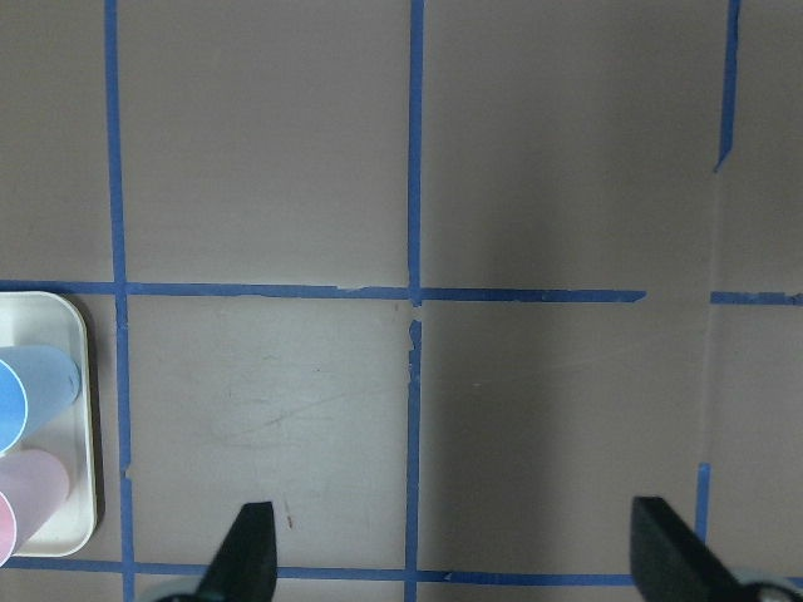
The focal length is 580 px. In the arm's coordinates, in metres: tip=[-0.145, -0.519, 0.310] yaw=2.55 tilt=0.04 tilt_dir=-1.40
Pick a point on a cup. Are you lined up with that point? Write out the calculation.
Cup: pixel (40, 379)
Where the gripper would land: (431, 343)
Offset right in the image ≈ -0.289 m
Offset up in the image ≈ -0.016 m
Image right, in the arm's axes = (cos(yaw), sin(yaw)) = (cos(2.55), sin(2.55)) = (-0.830, 0.558)
Image up, in the arm's axes = (-sin(yaw), cos(yaw)) = (-0.558, -0.830)
Move = offset right · image right + offset up · image up = -0.289 · (-0.830, 0.558) + (-0.016) · (-0.558, -0.830) = (0.249, -0.148) m
Target = tip + move = (-0.145, -0.519) + (0.249, -0.148) = (0.104, -0.667) m
Distance to move = √(0.249² + (-0.148)²) = 0.290 m
Lined up (within 0.02 m)? 0.290 ≥ 0.02, so no
